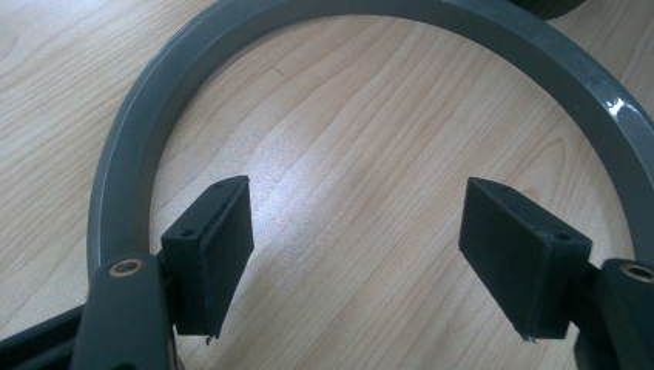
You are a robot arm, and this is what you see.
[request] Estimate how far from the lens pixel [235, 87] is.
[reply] 16.6 cm
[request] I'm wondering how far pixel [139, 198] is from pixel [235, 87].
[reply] 7.0 cm
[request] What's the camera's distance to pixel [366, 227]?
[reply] 14.8 cm
